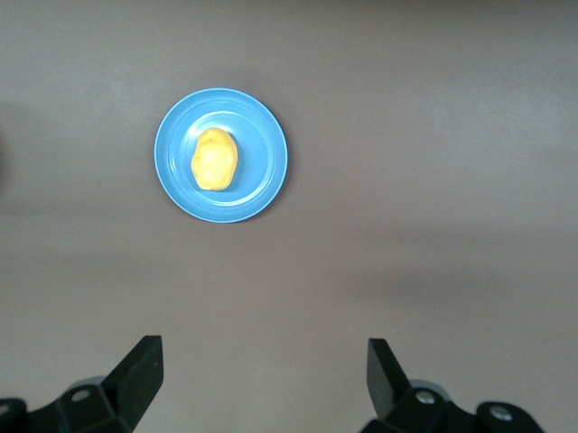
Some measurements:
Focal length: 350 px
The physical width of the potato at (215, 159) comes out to 6 cm.
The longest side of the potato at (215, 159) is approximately 9 cm.
